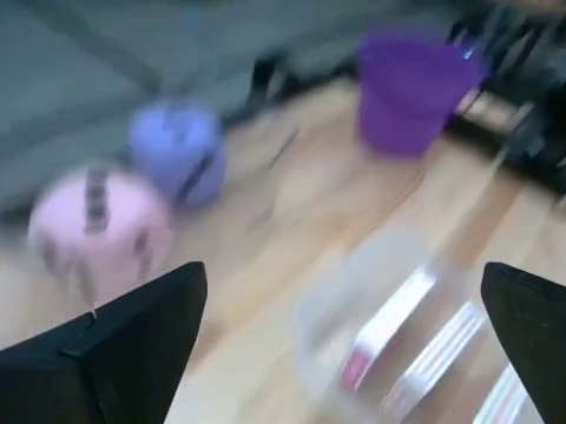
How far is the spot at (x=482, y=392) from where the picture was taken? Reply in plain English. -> That's 13.0 inches.
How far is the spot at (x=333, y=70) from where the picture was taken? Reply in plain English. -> That's 29.5 inches.
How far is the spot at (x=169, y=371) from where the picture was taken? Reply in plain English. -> That's 3.4 inches.
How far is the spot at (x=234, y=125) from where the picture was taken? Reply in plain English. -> That's 23.3 inches.
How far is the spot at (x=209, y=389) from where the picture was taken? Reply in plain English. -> That's 12.4 inches.
